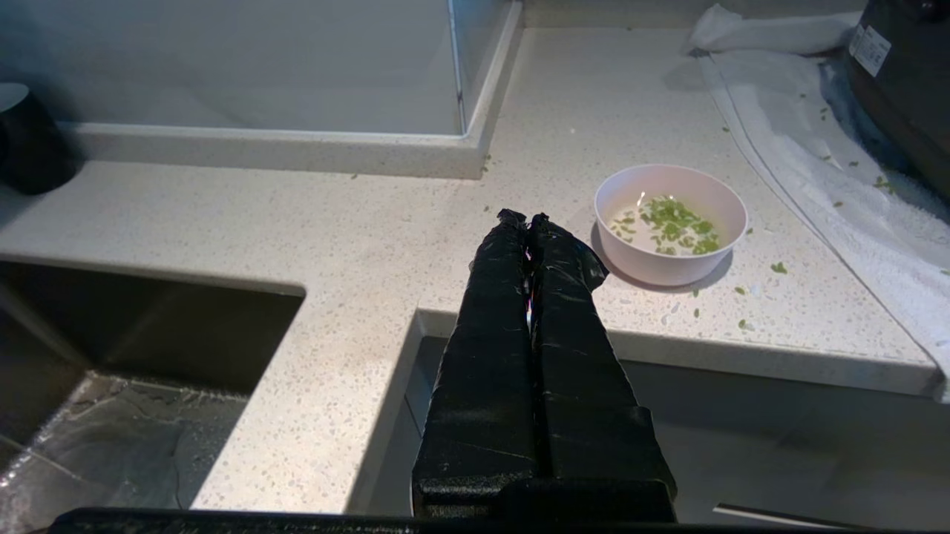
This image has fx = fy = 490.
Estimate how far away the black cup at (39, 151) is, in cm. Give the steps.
Physical size ~ 10.2 cm
Opposite edges: (39, 102), (39, 193)
Size in pixels = 193 - 102 = 91 px
Distance from the camera = focal length * physical size / size in pixels = 490 * 10.2 / 91 = 54.9 cm
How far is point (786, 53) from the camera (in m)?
0.635
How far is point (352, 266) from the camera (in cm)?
43.8
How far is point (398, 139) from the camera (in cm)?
50.1
